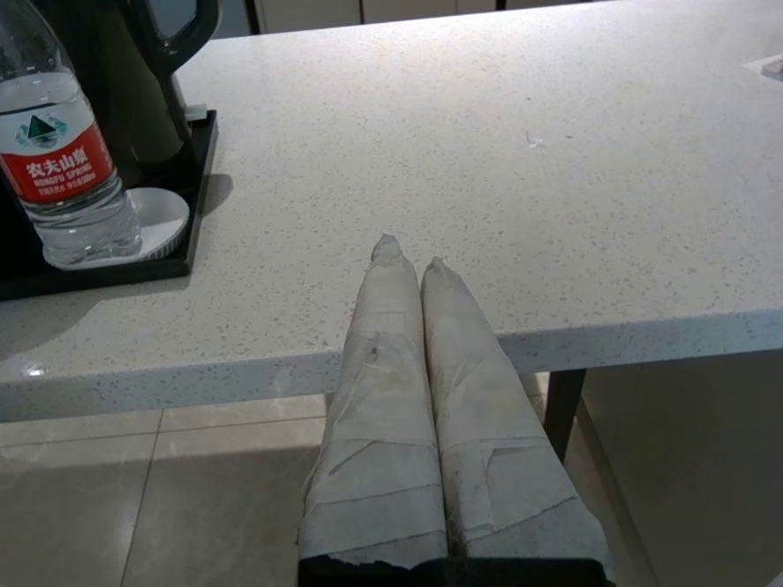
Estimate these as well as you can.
- Horizontally speaking, is the kettle between the bottle at column 3, row 58 and the left edge of the image? Format: JSON
- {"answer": "no"}
- Which direction, left or right as seen in the image, should the kettle be nudged to get it farther from the bottle at column 3, row 58? Format: JSON
- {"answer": "right"}
